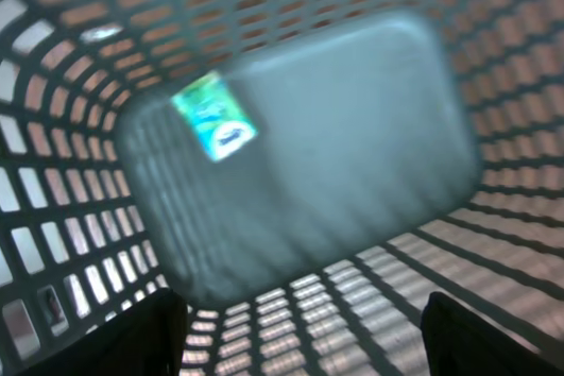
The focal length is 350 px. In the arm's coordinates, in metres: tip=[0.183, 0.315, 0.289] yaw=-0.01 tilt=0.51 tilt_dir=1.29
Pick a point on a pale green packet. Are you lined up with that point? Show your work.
Pale green packet: pixel (205, 103)
Where the gripper would land: (261, 225)
Offset right in the image ≈ -0.056 m
Offset up in the image ≈ 0.117 m
Image right, in the arm's axes = (cos(yaw), sin(yaw)) = (cos(-0.01), sin(-0.01)) = (1.000, -0.010)
Image up, in the arm's axes = (-sin(yaw), cos(yaw)) = (0.010, 1.000)
Move = offset right * image right + offset up * image up = -0.056 * (1.000, -0.010) + 0.117 * (0.010, 1.000) = (-0.055, 0.118) m
Goal = tip + move = (0.183, 0.315) + (-0.055, 0.118) = (0.128, 0.433) m
Length of the move = sqrt((-0.055)^2 + 0.118^2) = 0.130 m
Lined up (within 0.02 m)? 0.130 >= 0.02, so no
